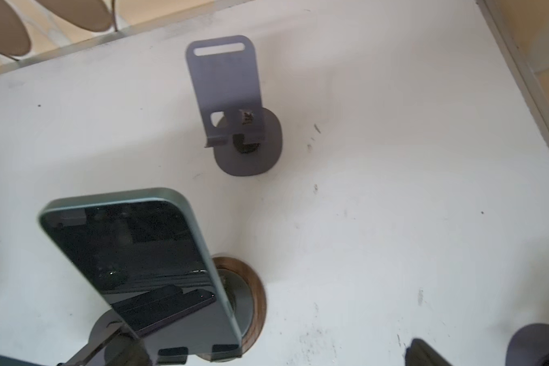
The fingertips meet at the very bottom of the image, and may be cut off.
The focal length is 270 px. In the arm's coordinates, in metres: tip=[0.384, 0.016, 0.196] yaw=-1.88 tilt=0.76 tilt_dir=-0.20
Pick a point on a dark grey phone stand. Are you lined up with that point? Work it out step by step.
Dark grey phone stand: at (244, 138)
Where the gripper would land if lowered vertically: (293, 314)
Gap right in the image ≈ -0.041 m
Gap up in the image ≈ 0.151 m
Image right, in the arm's axes = (cos(yaw), sin(yaw)) = (cos(-1.88), sin(-1.88)) = (-0.304, -0.953)
Image up, in the arm's axes = (-sin(yaw), cos(yaw)) = (0.953, -0.304)
Move = gap right * image right + gap up * image up = -0.041 * (-0.304, -0.953) + 0.151 * (0.953, -0.304) = (0.156, -0.007) m
Target = tip + move = (0.384, 0.016) + (0.156, -0.007) = (0.540, 0.009) m
Length of the move = sqrt(0.156^2 + (-0.007)^2) = 0.156 m
Lined up (within 0.02 m)? 0.156 >= 0.02, so no
